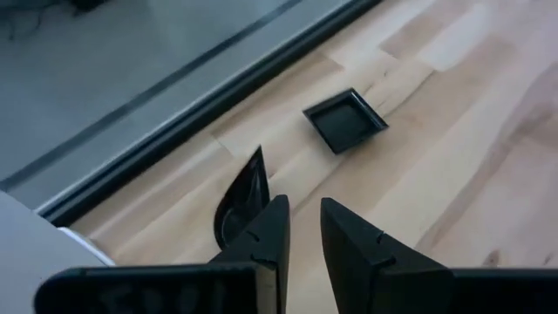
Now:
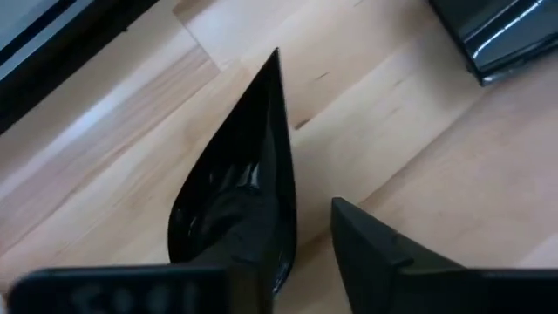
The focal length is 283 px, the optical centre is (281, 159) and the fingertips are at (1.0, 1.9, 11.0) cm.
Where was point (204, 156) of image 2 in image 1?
[228, 192]
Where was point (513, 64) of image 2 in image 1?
[348, 148]
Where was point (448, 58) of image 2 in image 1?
[326, 147]
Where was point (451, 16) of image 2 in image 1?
[323, 132]
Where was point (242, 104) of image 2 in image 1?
[246, 168]
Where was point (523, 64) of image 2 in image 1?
[351, 148]
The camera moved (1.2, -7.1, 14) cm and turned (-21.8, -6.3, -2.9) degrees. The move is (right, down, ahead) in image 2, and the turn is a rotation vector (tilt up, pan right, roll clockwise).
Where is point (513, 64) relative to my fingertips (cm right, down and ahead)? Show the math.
Same point in image 1: (348, 148)
Lens distortion: small
Without the rotation = (348, 148) rotated by (21.8, 6.3, 2.9) degrees = (394, 35)
Shift in x = 394 - 513 = -119 px
Pixels from centre = 394 - 281 = 113 px
Depth = (focal length · move right - pixels from centre · move ahead) / shift = (283 · 1.2 - 113 · 14) / (-119) = (339.6 - 1582) / (-119) = -1242.4 / (-119) = 10.4 cm
Right of the camera = (x - centre x) · depth / focal length = (513 - 281) · 10.4 / 283 = 8.5 cm
Down from the camera = (y - centre y) · depth / focal length = (64 - 159) · 10.4 / 283 = -3.5 cm
Offset = (right, down, depth) - fingertips = (8.5, -3.5, 10.4) - (1.0, 1.9, 11.0) = (7.5, -5.4, -0.6) cm
If I closed now, would that point be between the fingertips? no
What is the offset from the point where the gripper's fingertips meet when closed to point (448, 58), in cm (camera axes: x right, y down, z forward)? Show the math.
Same point in image 1: (326, 147)
Lens distortion: small
Without the rotation = (326, 147) rotated by (21.8, 6.3, 2.9) degrees = (369, 33)
Shift in x = 369 - 448 = -79 px
Pixels from centre = 369 - 281 = 88 px
Depth = (focal length · move right - pixels from centre · move ahead) / shift = (283 · 1.2 - 88 · 14) / (-79) = (339.6 - 1232) / (-79) = -892.4 / (-79) = 11.3 cm
Right of the camera = (x - centre x) · depth / focal length = (448 - 281) · 11.3 / 283 = 6.7 cm
Down from the camera = (y - centre y) · depth / focal length = (58 - 159) · 11.3 / 283 = -4.0 cm
Offset = (right, down, depth) - fingertips = (6.7, -4.0, 11.3) - (1.0, 1.9, 11.0) = (5.7, -5.9, 0.3) cm
If I closed now, would that point be between the fingertips? no
